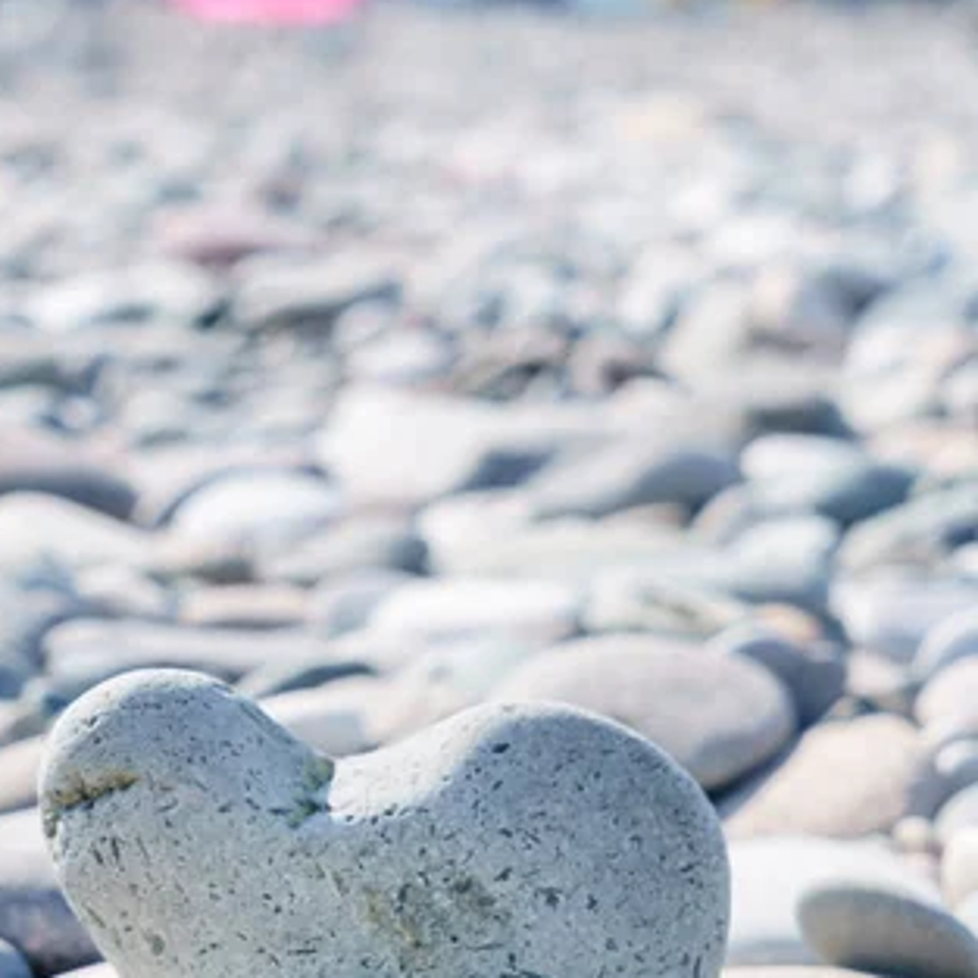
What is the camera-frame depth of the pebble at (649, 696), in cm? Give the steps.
Edges: (543, 651), (777, 755)
Real span across the line of sight ≈ 5.8 cm
Apparent span = sqrt((777 - 543)^2 + (755 - 651)^2) = 256 px
Focal length ≈ 4100 px
Distance = focal length * real span / apparent span = 4100 * 5.8 / 256 = 92.9 cm
